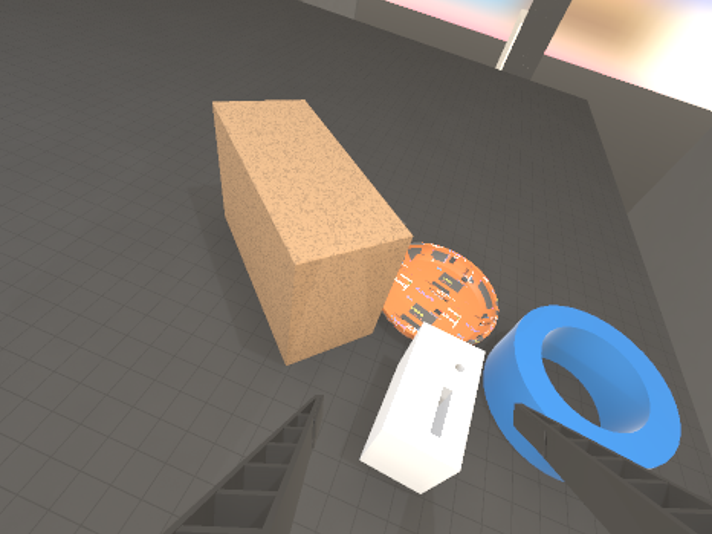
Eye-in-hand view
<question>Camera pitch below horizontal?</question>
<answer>~47°.</answer>
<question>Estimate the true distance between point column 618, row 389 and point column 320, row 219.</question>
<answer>~26 cm.</answer>
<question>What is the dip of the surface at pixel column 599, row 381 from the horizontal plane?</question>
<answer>~90°.</answer>
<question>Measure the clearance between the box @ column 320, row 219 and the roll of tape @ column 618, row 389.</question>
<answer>~9 cm.</answer>
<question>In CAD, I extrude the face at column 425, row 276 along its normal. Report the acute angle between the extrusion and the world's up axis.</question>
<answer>~0°.</answer>
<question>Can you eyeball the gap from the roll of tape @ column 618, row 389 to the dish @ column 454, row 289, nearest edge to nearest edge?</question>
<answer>~1 cm.</answer>
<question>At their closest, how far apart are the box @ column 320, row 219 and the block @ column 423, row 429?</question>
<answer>~3 cm.</answer>
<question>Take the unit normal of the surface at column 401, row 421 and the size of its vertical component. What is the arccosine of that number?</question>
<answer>~0°.</answer>
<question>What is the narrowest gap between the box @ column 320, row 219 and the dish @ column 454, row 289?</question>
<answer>~1 cm.</answer>
